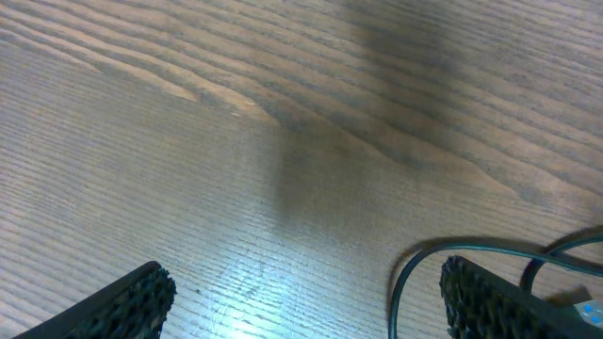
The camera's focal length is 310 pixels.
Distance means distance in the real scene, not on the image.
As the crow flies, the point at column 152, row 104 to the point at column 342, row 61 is 13.4 cm.
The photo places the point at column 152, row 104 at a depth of 21.0 cm.
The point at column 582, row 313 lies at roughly 18.2 cm from the camera.
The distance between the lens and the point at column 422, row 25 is 20.5 cm.
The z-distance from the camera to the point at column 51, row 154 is 21.0 cm.
